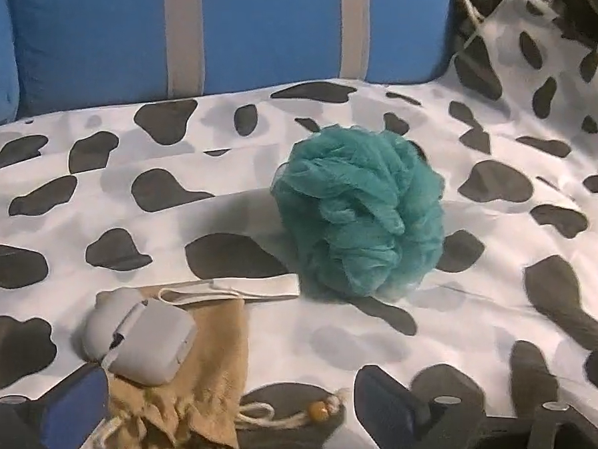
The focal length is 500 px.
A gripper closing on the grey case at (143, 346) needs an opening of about 0.06m.
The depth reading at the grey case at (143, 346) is 0.27m.
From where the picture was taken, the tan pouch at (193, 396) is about 0.26m away.
